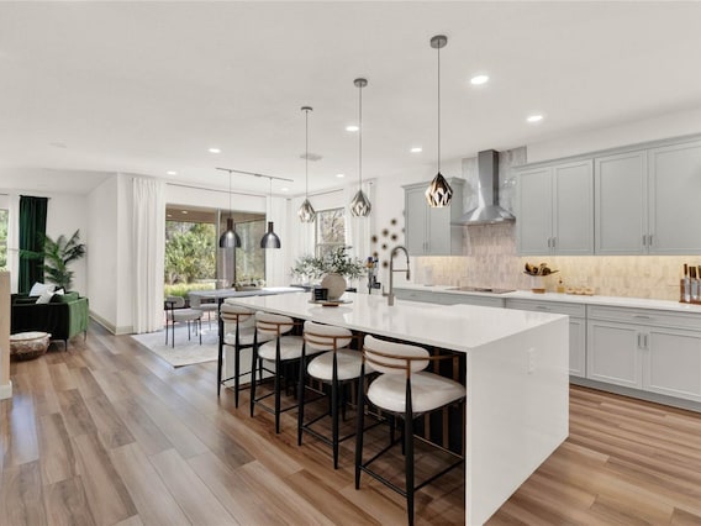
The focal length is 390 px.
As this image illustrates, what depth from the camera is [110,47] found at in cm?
271

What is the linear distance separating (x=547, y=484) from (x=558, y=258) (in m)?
3.17

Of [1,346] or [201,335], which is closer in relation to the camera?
[1,346]

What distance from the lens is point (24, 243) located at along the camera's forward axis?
27.4ft

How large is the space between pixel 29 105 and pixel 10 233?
20.8 ft

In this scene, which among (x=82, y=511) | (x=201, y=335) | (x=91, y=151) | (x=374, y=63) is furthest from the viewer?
(x=201, y=335)

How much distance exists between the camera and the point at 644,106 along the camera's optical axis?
3.85m

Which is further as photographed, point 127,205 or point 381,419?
point 127,205

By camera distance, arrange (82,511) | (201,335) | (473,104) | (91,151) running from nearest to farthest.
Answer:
(82,511) < (473,104) < (91,151) < (201,335)

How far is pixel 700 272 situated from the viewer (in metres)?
3.80

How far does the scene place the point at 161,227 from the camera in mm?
7219

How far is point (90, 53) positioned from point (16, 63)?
683 mm

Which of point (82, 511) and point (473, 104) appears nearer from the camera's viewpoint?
point (82, 511)

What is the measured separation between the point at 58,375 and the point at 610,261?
21.1 feet

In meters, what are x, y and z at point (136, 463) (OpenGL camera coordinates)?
(-1.43, -1.34, -2.60)

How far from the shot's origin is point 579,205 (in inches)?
174

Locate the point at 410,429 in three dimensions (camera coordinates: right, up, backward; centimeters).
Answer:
(31, -86, -204)

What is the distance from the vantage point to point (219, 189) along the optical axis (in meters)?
8.13

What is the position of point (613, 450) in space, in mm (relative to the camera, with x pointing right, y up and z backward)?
(1872, -1329, -2838)

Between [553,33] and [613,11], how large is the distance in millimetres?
326

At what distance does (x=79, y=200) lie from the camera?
359 inches

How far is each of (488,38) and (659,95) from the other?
209cm

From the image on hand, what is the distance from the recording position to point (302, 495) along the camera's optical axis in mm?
2280
